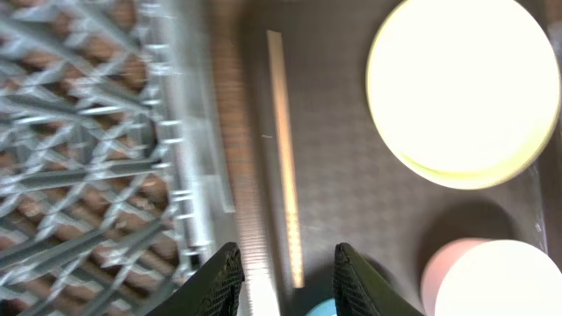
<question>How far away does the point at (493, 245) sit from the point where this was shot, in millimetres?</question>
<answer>Approximately 240 millimetres</answer>
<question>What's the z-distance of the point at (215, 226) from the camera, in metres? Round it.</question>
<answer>Approximately 0.19 metres</answer>
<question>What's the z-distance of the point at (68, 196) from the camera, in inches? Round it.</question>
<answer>Approximately 10 inches</answer>
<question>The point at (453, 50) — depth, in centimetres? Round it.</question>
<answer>Approximately 27 centimetres</answer>
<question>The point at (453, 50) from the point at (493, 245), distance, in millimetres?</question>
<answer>Approximately 182 millimetres</answer>
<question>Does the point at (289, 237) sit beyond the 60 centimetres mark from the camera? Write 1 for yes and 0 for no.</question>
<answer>0</answer>
